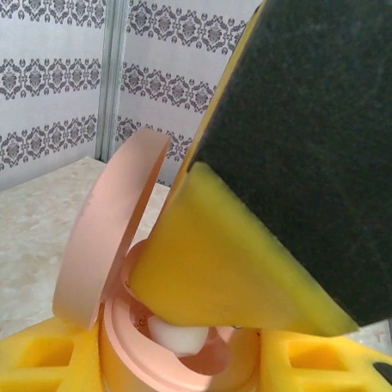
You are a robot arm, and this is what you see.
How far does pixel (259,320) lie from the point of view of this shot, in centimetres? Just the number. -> 5.6
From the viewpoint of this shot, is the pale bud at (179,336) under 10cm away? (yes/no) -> Yes
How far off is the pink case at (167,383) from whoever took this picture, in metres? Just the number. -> 0.064
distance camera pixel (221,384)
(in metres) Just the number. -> 0.067
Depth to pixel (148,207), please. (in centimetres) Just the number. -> 69.0
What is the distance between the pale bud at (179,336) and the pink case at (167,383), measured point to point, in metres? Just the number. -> 0.009
